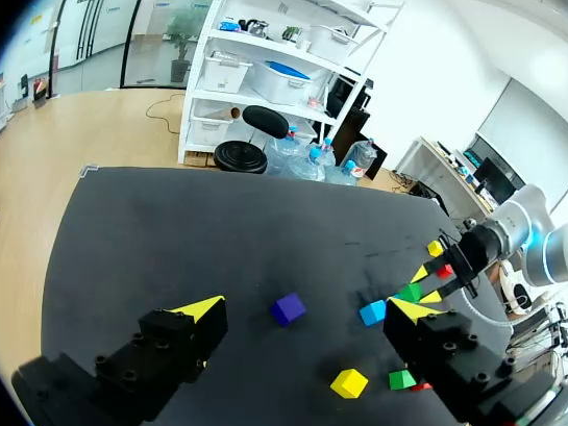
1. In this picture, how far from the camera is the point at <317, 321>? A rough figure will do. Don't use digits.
Two hundred eighty millimetres
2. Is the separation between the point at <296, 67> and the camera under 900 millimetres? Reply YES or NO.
NO
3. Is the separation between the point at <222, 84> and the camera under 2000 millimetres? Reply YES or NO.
YES
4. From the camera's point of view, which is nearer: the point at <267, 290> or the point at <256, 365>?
The point at <256, 365>
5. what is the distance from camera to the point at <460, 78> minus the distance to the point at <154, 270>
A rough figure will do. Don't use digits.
One thousand five hundred two millimetres
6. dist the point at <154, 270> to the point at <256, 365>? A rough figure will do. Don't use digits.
One hundred seventy-seven millimetres
